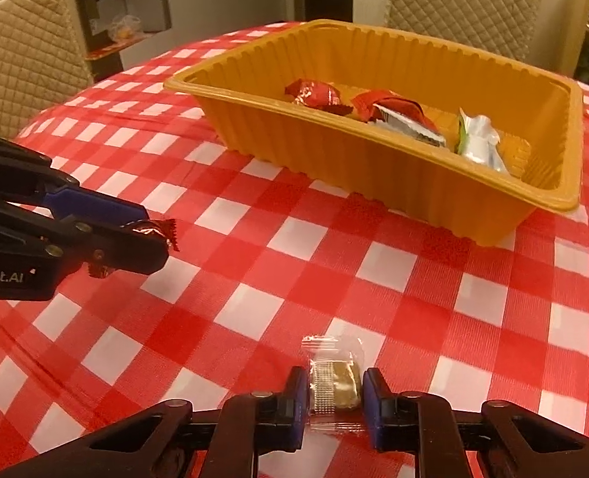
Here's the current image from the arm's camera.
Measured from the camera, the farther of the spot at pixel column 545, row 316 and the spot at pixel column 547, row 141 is the spot at pixel column 547, row 141.
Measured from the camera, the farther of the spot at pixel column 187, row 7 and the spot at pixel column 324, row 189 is the spot at pixel column 187, row 7.
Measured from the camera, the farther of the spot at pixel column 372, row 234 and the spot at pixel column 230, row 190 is the spot at pixel column 230, row 190.
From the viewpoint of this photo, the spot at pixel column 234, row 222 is 24.9 centimetres away.
